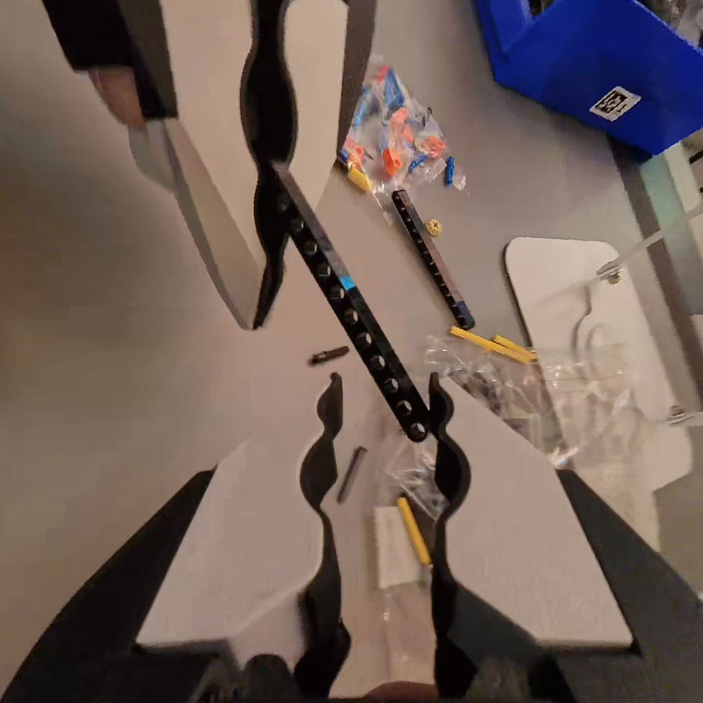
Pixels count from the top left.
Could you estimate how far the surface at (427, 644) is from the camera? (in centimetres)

21.6cm

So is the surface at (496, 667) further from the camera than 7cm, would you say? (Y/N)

N

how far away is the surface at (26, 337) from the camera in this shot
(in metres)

0.203m

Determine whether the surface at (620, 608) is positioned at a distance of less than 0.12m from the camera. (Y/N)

Y

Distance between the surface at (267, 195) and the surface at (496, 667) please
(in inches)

5.6in

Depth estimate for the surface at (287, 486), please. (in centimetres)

8.7cm

